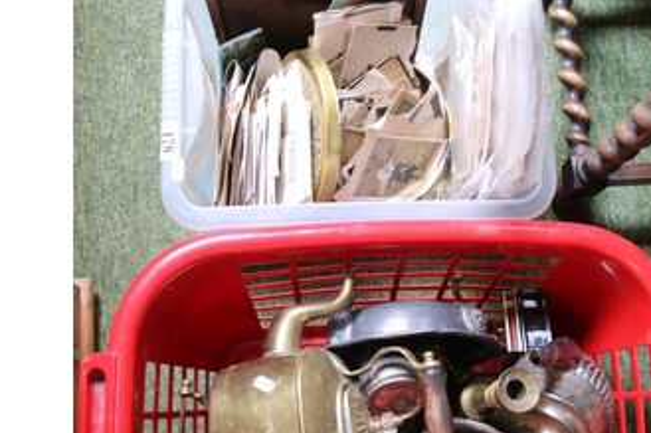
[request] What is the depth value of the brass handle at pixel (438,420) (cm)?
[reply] 127.9 centimeters
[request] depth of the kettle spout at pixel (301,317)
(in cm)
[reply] 134.5 centimeters
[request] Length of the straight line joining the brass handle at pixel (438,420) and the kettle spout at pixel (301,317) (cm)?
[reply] 18.0 centimeters
